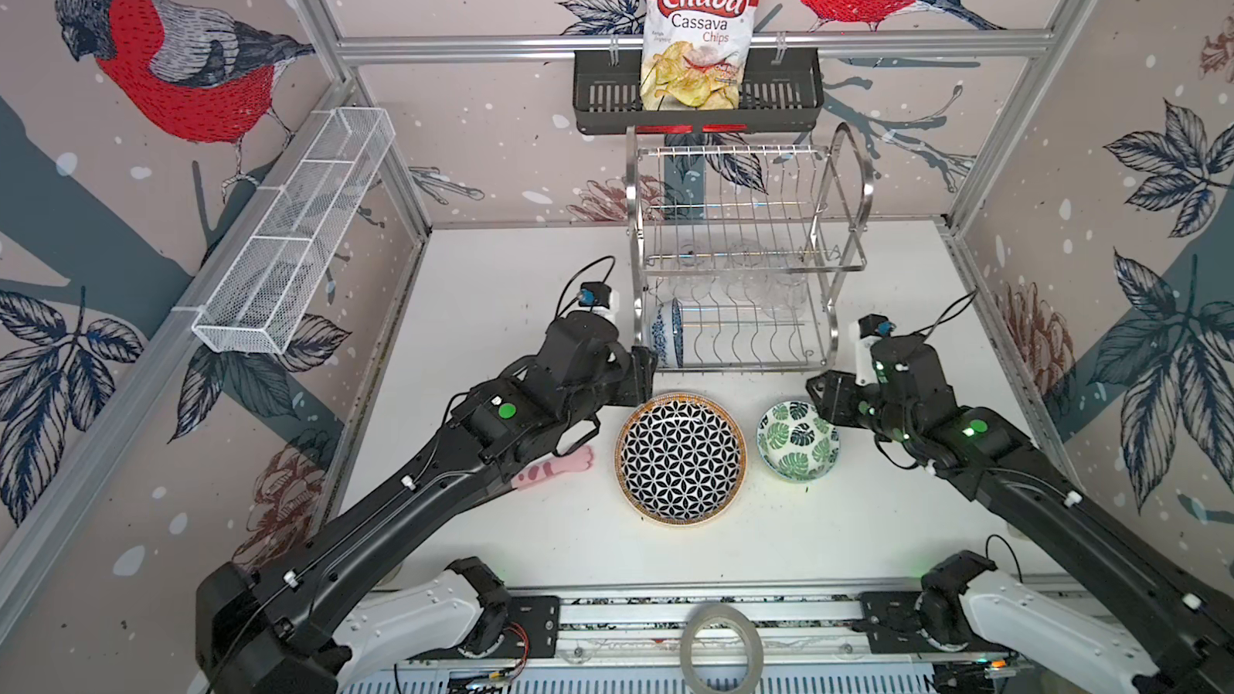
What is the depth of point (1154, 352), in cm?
77.0
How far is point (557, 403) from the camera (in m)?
0.540
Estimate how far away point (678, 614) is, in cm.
77.4
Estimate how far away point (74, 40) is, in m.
0.555
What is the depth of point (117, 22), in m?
0.600
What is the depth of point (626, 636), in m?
0.743
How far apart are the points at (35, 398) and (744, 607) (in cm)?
81.3
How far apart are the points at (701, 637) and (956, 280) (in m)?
0.822
